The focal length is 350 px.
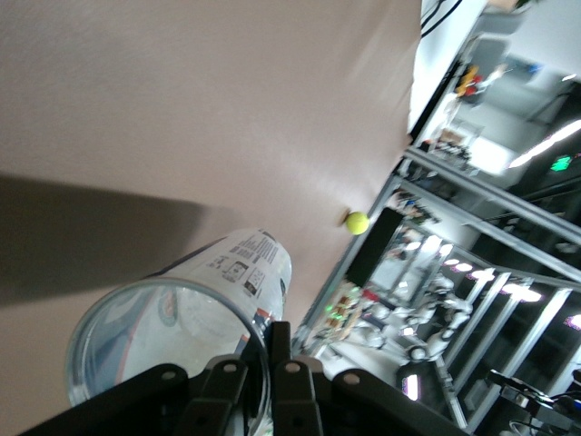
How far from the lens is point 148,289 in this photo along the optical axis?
18.6cm

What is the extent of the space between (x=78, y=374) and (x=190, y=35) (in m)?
0.18

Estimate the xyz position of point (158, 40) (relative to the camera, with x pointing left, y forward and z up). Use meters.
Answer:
(0.072, 0.186, 0.097)

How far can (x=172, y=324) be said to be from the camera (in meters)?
0.20

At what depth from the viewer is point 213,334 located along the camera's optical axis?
0.22 metres

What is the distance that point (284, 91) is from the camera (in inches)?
12.98

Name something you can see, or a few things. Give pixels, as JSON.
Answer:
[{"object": "clear can", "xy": [182, 337]}]

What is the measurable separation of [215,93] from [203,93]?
1.3 centimetres

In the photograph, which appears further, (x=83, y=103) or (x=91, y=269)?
(x=91, y=269)

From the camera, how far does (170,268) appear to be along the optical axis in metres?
0.15

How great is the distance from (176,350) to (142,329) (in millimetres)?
27

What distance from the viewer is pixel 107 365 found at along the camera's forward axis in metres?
0.15

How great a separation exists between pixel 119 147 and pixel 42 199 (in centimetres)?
4.8

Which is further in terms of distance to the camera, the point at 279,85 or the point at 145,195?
the point at 279,85

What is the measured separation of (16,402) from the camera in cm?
23.6

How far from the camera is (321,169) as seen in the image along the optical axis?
56.3 cm

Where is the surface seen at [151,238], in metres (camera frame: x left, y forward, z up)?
(0.110, 0.270, -0.013)

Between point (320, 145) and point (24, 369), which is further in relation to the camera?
point (320, 145)
